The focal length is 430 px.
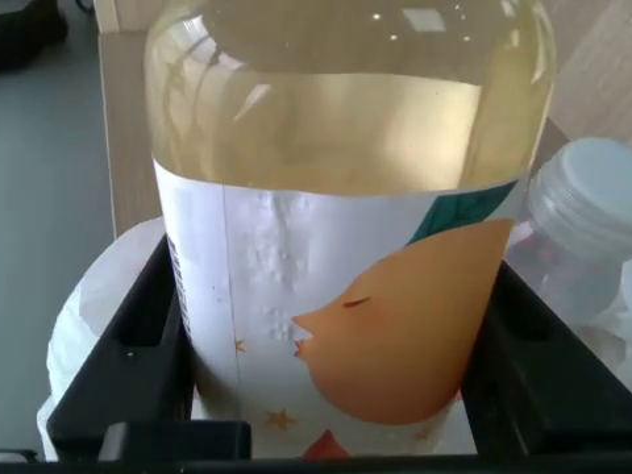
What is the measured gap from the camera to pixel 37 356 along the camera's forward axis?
0.797 metres

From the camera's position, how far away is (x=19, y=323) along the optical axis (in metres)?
0.820

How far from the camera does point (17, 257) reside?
905mm

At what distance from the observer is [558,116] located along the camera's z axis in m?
0.374

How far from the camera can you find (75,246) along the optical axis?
3.101 feet

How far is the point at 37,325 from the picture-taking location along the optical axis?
825 millimetres

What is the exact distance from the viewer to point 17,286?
86.6cm
